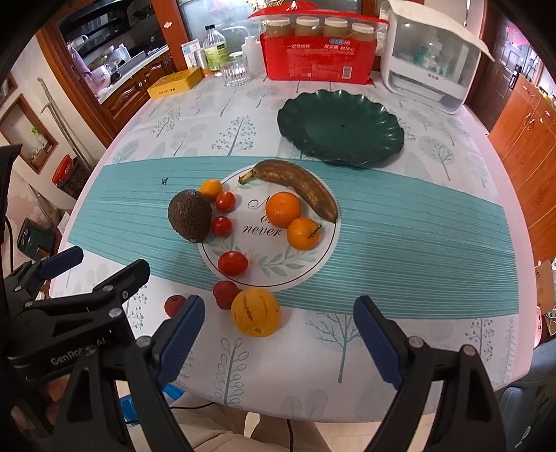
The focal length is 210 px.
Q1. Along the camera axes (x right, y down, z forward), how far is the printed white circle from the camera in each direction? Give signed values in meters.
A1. (-0.002, 0.034, 0.265)

